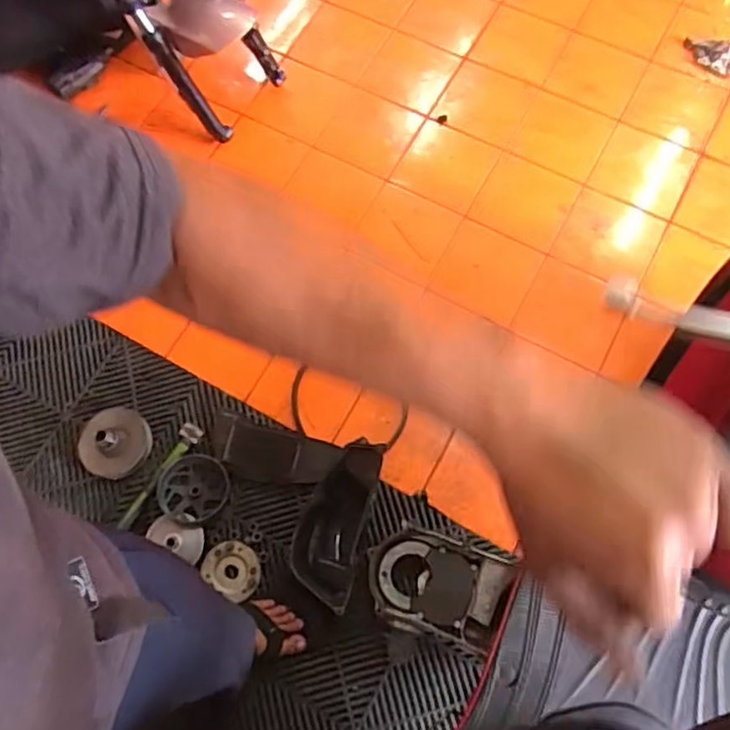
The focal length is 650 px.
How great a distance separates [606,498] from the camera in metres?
0.25

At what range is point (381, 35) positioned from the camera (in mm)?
1625

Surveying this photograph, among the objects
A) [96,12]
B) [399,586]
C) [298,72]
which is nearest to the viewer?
[399,586]

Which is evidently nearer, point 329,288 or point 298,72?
point 329,288

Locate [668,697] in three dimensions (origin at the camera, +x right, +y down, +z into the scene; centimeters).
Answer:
(40.2, 43.9, 88.1)

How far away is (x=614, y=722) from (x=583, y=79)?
138.5 centimetres

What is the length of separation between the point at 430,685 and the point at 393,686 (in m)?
0.07

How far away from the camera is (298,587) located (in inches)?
48.14

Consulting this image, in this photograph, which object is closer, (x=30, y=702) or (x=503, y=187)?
(x=30, y=702)

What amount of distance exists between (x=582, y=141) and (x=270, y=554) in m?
1.15

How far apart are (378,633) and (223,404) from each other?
0.52 m

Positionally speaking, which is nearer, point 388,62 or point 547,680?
point 547,680

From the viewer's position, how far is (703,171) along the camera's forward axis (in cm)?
146.0

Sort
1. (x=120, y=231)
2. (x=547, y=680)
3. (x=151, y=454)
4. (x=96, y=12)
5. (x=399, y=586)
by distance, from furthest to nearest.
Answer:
(x=96, y=12)
(x=151, y=454)
(x=399, y=586)
(x=547, y=680)
(x=120, y=231)

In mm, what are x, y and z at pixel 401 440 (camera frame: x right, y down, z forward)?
(72, 148, 1285)

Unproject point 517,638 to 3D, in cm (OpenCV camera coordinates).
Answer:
(20.6, 37.0, 89.8)

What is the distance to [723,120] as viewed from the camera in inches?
59.22

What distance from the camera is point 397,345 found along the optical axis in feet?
0.96

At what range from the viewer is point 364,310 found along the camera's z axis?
0.29 metres

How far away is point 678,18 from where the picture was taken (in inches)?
63.36

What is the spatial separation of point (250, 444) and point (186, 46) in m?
0.84

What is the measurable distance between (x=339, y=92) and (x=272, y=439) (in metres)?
0.89

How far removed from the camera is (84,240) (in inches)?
10.87
